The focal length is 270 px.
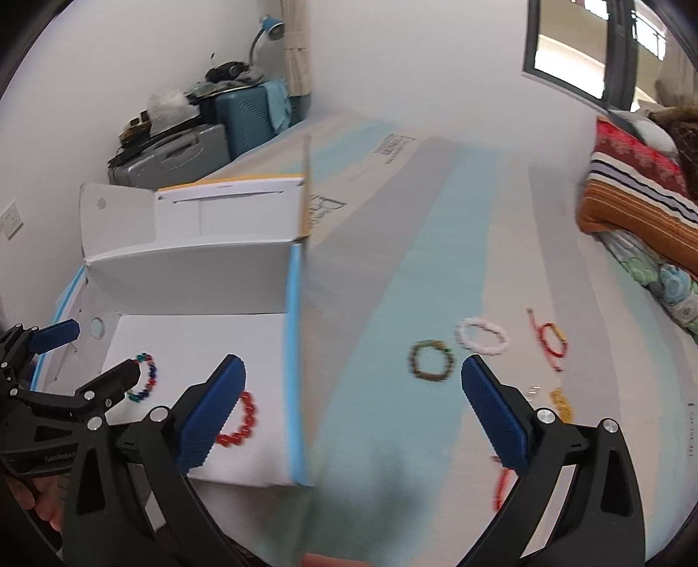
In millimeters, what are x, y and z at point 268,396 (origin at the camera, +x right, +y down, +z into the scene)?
(-100, 127, 274)

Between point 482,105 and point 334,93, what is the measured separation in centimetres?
68.8

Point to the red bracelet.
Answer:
(248, 421)

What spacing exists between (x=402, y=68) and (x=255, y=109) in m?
0.650

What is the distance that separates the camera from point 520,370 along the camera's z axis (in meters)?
0.302

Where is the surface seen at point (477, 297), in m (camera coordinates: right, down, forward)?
(0.194, 0.021, 0.403)

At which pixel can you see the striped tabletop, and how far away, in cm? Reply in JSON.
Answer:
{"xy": [415, 262], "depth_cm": 45.8}

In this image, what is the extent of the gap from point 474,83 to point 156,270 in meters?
1.220

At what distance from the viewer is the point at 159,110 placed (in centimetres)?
58.0

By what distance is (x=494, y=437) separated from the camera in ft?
0.247

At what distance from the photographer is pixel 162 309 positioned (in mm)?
325

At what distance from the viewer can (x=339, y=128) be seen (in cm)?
98.9

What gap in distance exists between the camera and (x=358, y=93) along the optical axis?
1023mm

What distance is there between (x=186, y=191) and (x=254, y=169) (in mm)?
341

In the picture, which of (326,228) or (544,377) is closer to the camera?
(544,377)

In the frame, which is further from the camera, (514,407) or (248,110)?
(248,110)

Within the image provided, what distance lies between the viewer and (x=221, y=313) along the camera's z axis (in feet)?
1.133

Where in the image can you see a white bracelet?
[481, 341]

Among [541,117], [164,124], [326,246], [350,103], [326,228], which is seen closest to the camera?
[326,246]

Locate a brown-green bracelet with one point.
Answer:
(431, 361)

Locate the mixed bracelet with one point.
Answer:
(149, 385)

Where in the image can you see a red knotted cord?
(551,340)

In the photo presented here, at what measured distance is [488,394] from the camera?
8.5 cm
